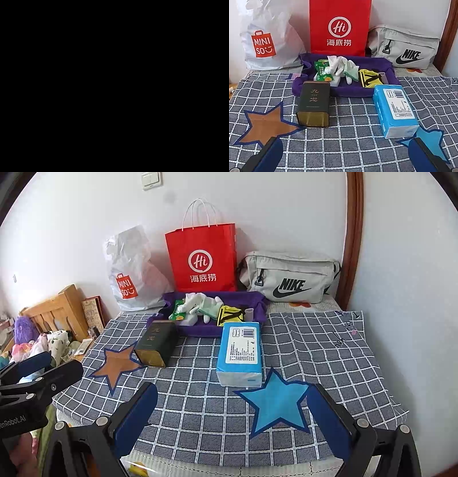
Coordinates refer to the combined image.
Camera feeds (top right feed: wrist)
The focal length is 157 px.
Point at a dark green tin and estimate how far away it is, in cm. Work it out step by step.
Position in the image: (313, 104)
Endpoints: (298, 103), (329, 104)
Apparent size = √((329 − 298)² + (104 − 103)²) = 31 px
True size ≈ 7.7 cm
Distance from the camera = focal length × true size ÷ apparent size = 157 × 7.7 ÷ 31 = 39.0 cm
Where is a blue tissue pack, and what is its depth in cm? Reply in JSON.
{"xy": [395, 110], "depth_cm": 39.0}
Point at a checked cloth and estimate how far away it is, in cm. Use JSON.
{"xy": [348, 160], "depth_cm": 33.6}
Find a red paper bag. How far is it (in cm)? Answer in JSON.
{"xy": [339, 24], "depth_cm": 54.5}
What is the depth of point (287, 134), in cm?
37.1
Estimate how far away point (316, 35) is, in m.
0.57
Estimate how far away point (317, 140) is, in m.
0.37
